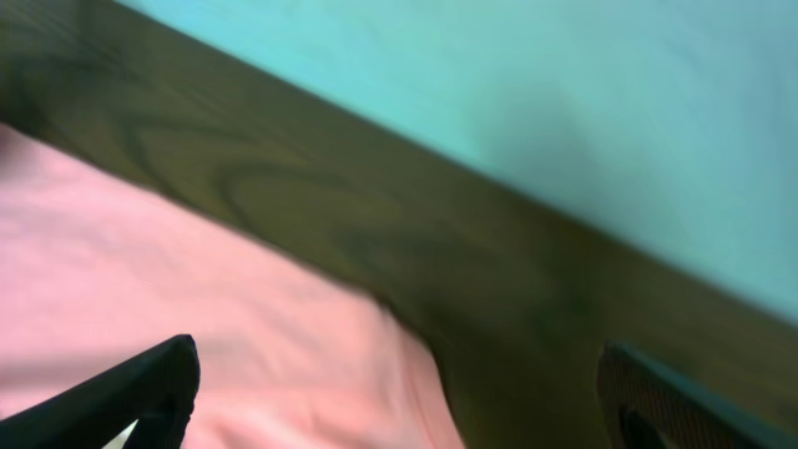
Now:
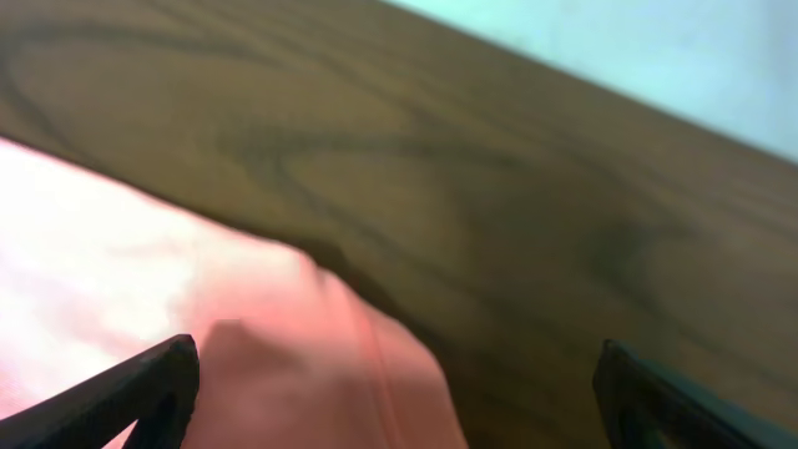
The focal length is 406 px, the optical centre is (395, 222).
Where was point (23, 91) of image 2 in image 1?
[241, 206]
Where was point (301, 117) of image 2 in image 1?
[377, 226]
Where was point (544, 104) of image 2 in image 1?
[519, 221]
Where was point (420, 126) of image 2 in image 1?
[443, 234]
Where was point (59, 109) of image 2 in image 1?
[257, 216]
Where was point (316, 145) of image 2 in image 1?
[385, 243]
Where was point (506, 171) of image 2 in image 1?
[490, 264]
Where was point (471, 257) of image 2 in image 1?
[464, 312]
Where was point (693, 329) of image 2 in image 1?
[586, 364]
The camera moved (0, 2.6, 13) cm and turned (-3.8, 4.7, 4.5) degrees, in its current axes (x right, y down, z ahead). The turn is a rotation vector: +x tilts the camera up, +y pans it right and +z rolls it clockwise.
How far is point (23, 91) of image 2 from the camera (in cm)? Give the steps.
Match in image 1: (241, 206)
Lens distortion: small
Without the rotation = (241, 206) rotated by (3.8, -4.7, -4.5) degrees = (199, 192)
Parallax in x = 199 - 23 = 176 px
Pixels from centre = 199 - 395 = -196 px
Depth = (focal length * move right - pixels from centre * move ahead) / parallax = (406 * 0 - (-196) * 13) / 176 = (0 - (-2548)) / 176 = 2548 / 176 = 14.5 cm
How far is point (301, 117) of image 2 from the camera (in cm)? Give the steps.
Match in image 1: (377, 226)
Lens distortion: small
Without the rotation = (377, 226) rotated by (3.8, -4.7, -4.5) degrees = (343, 202)
Parallax in y = 202 - 117 = 85 px
Pixels from centre = 202 - 222 = -20 px
Depth = (focal length * move down - pixels from centre * move ahead) / parallax = (406 * 2.6 - (-20) * 13) / 85 = (1055.6 - (-260)) / 85 = 1315.6 / 85 = 15.5 cm
